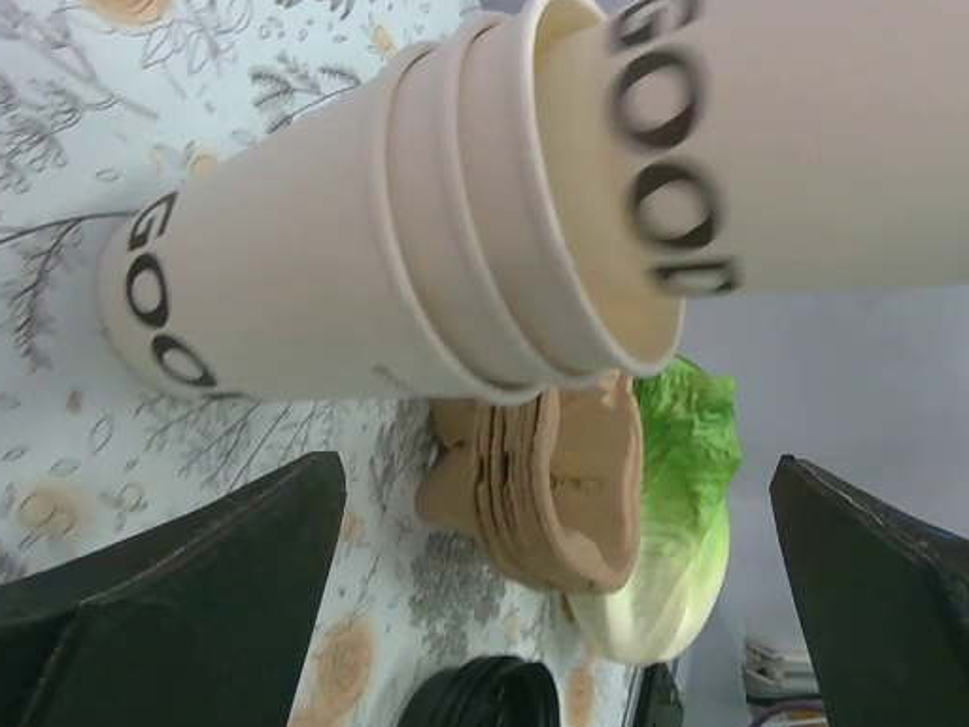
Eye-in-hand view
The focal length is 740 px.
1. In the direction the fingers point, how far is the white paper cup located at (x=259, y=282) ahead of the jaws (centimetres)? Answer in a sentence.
Measured along the approach axis, the fingertips are short of the white paper cup located at (x=259, y=282) by 4.4 cm.
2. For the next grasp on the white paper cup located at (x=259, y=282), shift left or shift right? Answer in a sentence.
The side of the gripper that the white paper cup located at (x=259, y=282) is on is the left.
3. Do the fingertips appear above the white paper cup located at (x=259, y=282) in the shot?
No.
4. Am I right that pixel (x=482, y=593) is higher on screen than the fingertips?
No.
